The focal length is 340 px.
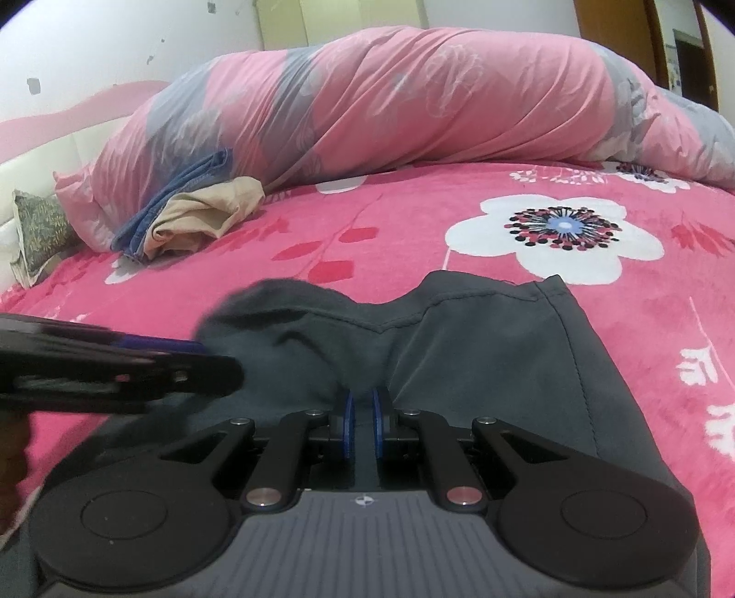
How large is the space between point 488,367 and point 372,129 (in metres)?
0.51

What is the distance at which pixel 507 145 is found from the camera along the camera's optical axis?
1.659ft

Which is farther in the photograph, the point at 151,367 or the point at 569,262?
the point at 569,262

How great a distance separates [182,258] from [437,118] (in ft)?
1.48

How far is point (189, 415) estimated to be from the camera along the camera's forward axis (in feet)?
0.43

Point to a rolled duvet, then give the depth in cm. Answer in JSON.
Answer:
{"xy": [413, 101], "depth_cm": 46.6}

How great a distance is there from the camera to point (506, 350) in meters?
0.13

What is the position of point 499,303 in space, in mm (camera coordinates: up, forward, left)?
(6, 142, -58)

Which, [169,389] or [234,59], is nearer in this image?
[169,389]

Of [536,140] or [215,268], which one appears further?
[536,140]

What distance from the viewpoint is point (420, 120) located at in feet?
1.61

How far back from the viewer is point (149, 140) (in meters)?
0.49

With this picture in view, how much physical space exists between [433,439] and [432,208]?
371 millimetres

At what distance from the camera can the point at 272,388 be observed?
14.5cm

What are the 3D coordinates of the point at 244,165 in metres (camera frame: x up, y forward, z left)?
(0.274, 0.558, 0.219)

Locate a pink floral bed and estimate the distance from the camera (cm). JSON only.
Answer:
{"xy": [620, 307], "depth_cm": 18.8}

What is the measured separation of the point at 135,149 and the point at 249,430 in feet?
2.25

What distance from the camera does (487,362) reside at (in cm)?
12.8

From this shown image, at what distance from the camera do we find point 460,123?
489mm
